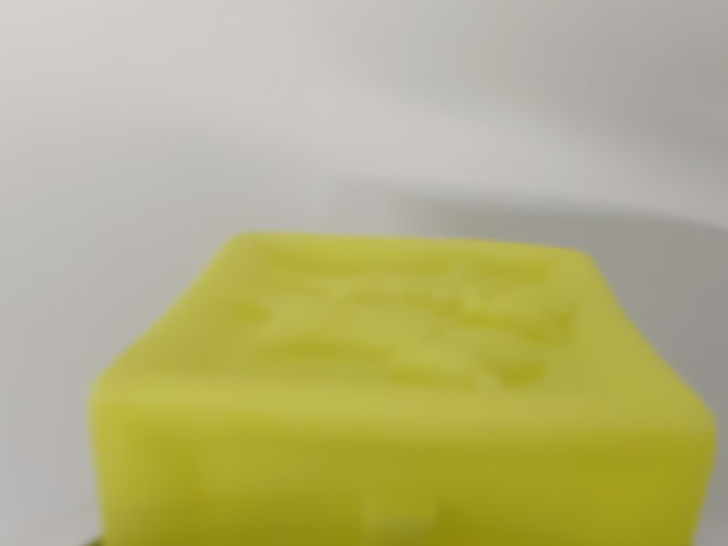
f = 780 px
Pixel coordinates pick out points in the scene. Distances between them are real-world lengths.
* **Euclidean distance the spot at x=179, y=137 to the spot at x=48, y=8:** 3.4 centimeters
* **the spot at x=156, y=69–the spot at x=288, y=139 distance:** 2.9 centimeters
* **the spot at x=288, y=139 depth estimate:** 15.7 centimeters
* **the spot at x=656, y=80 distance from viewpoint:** 14.7 centimeters
